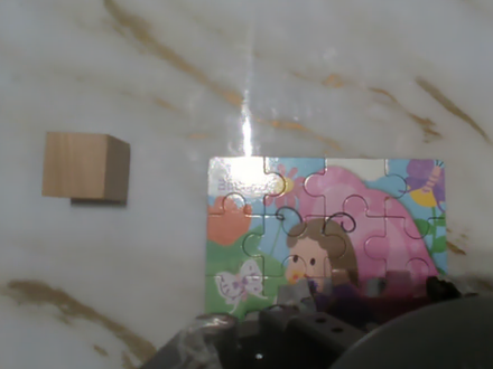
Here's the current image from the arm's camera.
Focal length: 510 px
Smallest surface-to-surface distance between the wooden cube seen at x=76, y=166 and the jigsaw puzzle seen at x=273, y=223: 4 cm
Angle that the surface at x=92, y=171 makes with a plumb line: 89°
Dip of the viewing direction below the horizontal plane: 84°
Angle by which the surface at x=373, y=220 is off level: 1°
